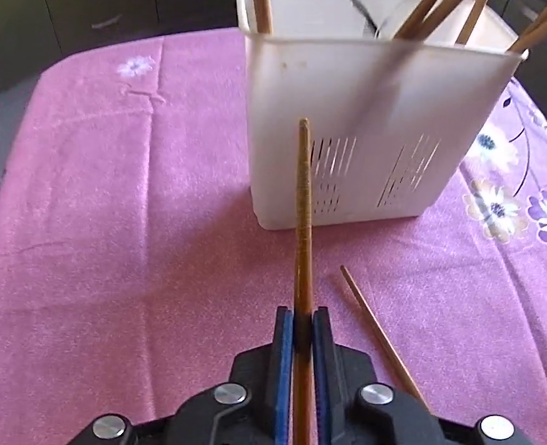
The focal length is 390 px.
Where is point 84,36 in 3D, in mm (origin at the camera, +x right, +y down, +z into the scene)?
(-854, -822, 1421)

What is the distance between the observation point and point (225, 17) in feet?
5.598

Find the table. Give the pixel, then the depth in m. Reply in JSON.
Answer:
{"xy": [104, 266], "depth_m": 0.257}

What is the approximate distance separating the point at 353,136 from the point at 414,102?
37 millimetres

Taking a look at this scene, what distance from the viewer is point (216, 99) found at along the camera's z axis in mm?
350

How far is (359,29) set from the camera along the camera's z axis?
0.617 ft

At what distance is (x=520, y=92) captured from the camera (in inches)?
15.35

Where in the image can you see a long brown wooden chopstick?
(302, 216)

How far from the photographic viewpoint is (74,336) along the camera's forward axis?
22.8 cm

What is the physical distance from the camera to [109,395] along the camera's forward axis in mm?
209

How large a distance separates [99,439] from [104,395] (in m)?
0.175

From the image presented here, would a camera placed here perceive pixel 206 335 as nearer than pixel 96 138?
Yes

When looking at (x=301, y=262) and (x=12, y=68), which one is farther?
(x=12, y=68)

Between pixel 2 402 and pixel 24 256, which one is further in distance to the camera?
pixel 24 256

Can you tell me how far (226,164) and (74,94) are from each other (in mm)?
206

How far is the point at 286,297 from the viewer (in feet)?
0.815

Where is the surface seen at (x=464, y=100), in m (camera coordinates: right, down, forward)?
(0.098, -0.064, 0.175)

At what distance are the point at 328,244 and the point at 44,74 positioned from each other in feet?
1.280

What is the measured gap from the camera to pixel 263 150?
0.651 feet
